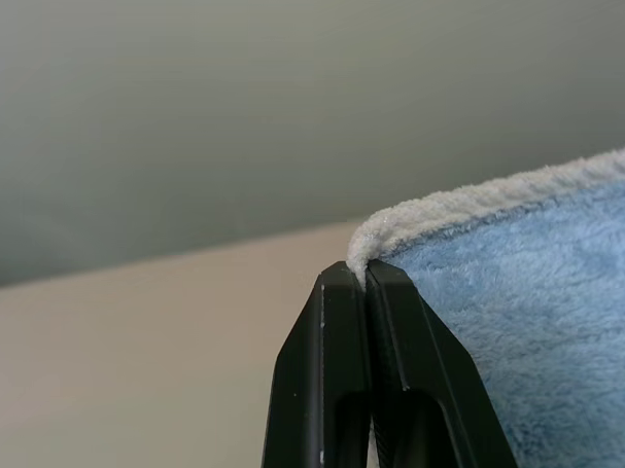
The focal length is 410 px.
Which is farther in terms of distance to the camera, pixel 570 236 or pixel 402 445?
pixel 570 236

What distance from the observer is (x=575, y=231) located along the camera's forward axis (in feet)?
0.34

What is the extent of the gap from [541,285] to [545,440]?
0.04m

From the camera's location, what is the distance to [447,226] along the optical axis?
100 mm

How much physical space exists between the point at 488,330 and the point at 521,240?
25mm

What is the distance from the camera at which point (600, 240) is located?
10.3 cm

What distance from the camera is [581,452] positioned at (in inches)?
3.40

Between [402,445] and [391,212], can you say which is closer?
[402,445]

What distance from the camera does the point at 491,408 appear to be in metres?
0.06

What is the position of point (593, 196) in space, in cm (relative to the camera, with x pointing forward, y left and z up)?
(10.3, -7.3, 1.0)

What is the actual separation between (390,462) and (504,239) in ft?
0.21

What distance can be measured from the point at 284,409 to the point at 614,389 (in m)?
0.08

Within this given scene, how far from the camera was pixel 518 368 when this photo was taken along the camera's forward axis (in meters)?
0.10

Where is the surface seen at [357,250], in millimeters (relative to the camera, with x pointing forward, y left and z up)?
(90, -10, -4)

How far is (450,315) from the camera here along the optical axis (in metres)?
0.10

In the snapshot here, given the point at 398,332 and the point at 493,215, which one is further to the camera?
the point at 493,215

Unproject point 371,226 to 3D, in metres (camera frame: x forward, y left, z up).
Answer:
(0.095, -0.014, 0.002)

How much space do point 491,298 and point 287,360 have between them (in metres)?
0.06

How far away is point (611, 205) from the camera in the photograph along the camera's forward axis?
103 millimetres

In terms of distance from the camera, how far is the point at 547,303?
102mm
